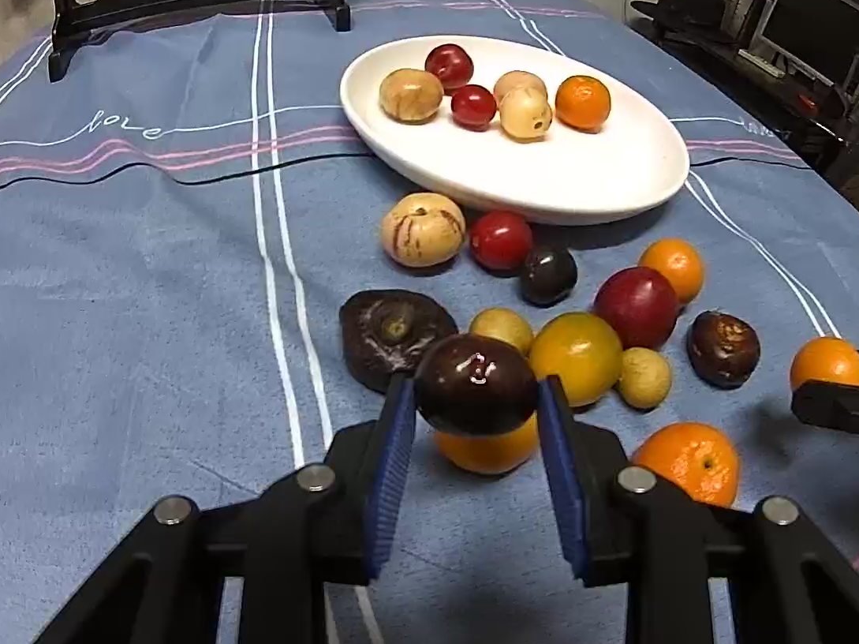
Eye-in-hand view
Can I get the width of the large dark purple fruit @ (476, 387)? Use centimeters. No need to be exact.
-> 3 cm
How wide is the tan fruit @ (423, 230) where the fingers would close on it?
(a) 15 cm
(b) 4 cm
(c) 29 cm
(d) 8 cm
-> (b) 4 cm
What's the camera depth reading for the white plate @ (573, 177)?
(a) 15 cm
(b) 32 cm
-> (b) 32 cm
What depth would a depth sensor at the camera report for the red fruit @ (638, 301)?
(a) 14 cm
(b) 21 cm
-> (b) 21 cm
